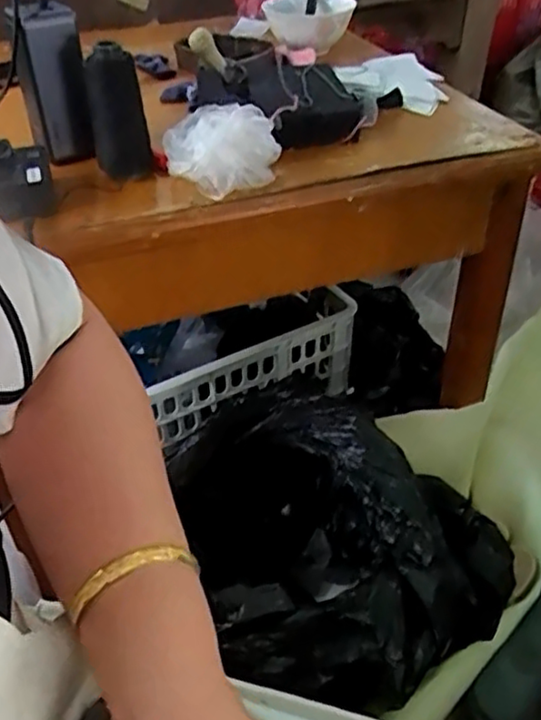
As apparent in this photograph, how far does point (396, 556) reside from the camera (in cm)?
67.9

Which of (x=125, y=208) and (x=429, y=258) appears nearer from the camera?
(x=125, y=208)

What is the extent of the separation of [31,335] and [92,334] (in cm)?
5.6

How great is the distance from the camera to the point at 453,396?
920mm

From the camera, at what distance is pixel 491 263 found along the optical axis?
0.744 meters

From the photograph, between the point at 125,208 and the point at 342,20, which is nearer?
the point at 125,208

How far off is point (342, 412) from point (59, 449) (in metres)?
0.424

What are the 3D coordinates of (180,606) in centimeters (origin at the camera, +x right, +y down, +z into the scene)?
(-3.8, 10.4, 28.6)

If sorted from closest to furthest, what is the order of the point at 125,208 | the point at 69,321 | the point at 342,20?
the point at 69,321, the point at 125,208, the point at 342,20

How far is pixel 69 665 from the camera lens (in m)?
0.303

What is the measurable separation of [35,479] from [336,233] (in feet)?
1.265

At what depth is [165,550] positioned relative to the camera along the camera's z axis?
1.001ft

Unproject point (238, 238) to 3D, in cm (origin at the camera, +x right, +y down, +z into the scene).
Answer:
(-2.8, -10.7, 59.8)

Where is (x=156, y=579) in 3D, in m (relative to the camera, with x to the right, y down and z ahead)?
(-0.048, 0.093, 0.290)

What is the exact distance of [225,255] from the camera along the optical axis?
603 millimetres

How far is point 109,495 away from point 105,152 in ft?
1.257

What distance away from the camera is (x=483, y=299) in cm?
77.9

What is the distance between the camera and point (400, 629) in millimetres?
645

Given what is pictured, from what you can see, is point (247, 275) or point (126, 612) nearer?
point (126, 612)

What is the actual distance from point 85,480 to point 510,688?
62.4cm

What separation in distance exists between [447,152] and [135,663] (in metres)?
0.545

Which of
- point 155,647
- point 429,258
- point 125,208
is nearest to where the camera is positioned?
point 155,647

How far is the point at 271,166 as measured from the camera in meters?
0.609
